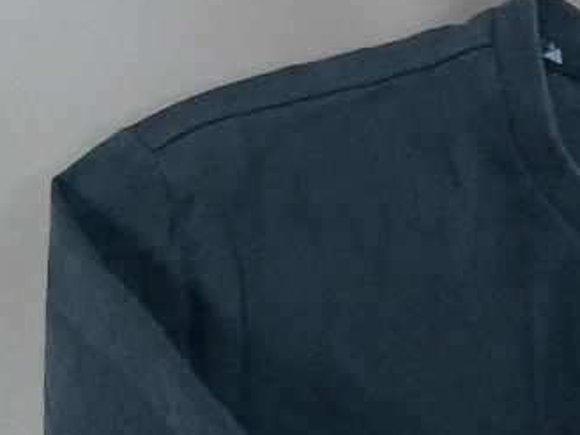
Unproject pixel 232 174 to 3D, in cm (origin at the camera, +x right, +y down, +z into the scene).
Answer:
(-1.9, -1.4, 28.3)

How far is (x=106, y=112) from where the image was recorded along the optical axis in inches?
11.35

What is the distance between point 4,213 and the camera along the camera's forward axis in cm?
27.7

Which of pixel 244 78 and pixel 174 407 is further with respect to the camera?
pixel 244 78

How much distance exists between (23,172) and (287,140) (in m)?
0.086

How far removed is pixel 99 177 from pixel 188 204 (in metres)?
0.029

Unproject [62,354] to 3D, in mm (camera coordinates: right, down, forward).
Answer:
(-70, 43, 264)

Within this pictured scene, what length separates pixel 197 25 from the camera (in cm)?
29.8

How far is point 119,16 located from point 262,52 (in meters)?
0.050

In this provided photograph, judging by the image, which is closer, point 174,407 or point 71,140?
point 174,407

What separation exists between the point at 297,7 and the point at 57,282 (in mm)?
126

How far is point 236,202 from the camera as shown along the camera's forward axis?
0.919 feet

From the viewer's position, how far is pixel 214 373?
0.873ft

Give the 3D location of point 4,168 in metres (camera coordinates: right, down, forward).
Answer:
(-0.091, -0.015, 0.281)

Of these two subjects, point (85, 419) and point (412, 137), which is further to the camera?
point (412, 137)

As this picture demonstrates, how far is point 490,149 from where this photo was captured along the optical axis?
0.949 ft

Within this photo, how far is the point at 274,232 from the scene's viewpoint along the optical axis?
0.278 metres

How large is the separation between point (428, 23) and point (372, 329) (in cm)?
11.5

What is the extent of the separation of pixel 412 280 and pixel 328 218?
3.6 cm

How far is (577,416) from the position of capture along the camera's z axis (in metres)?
0.270

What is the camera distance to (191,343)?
26.7 centimetres
